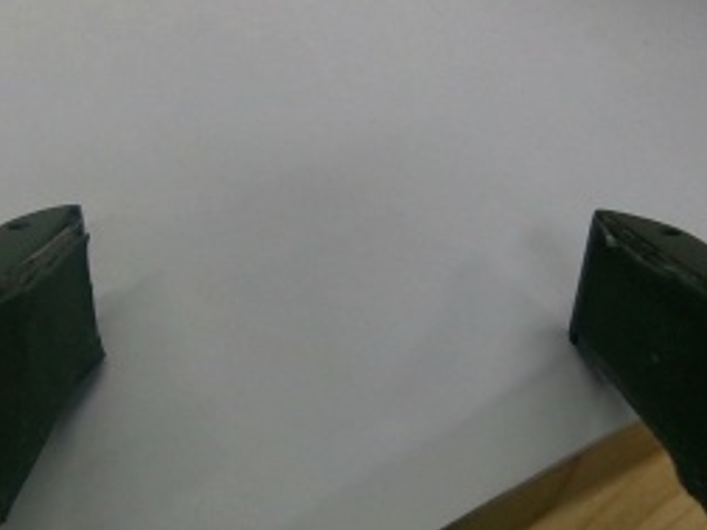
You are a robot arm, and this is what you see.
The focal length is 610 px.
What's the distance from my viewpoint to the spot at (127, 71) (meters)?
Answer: 0.133 m.
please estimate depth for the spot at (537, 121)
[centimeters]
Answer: 13.7 cm.
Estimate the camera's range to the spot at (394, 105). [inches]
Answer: 5.3 in.
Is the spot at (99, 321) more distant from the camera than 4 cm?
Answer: Yes.
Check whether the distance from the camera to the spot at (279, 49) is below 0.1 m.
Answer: No.
